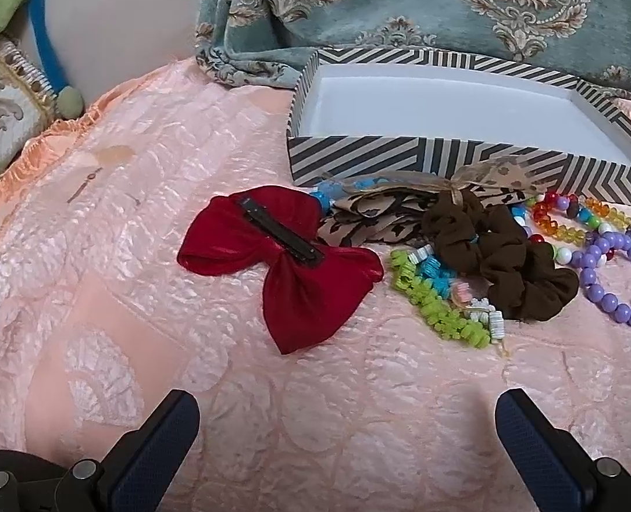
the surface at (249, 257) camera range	17.3 cm.
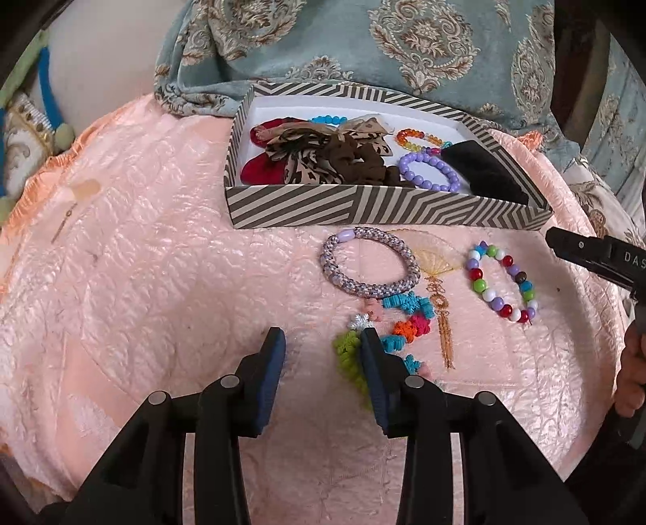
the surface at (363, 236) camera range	16.2 cm.
